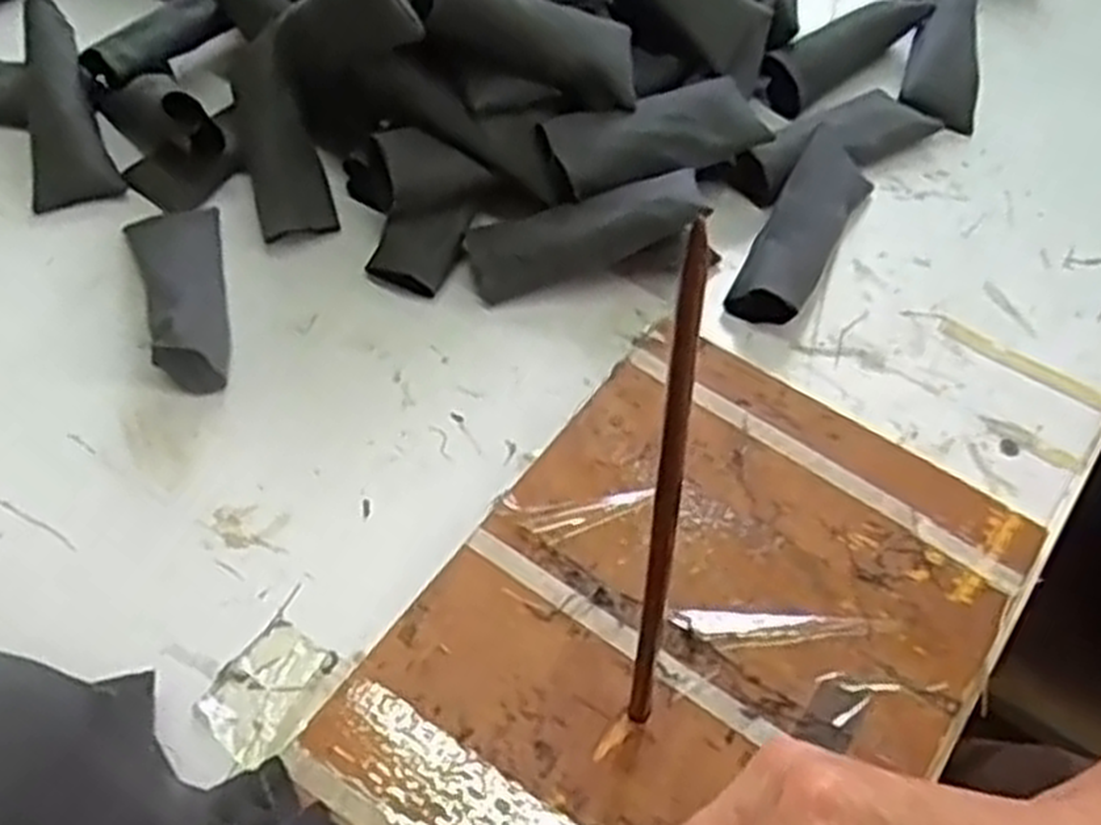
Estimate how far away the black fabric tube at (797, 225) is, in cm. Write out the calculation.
Endpoints: (846, 150), (748, 322)
Actual size ≈ 9.1 cm
Size in pixels = √((846 - 748)² + (322 - 150)²) = 198 px
Focal length ≈ 1030 px
Distance = focal length × actual size / size in pixels = 1030 × 9.1 / 198 = 47.3 cm
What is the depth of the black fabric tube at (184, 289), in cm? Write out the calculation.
Endpoints: (171, 213), (200, 395)
Actual size ≈ 8.1 cm
Size in pixels = √((200 - 171)² + (395 - 213)²) = 184 px
Distance = focal length × actual size / size in pixels = 1030 × 8.1 / 184 = 45.3 cm
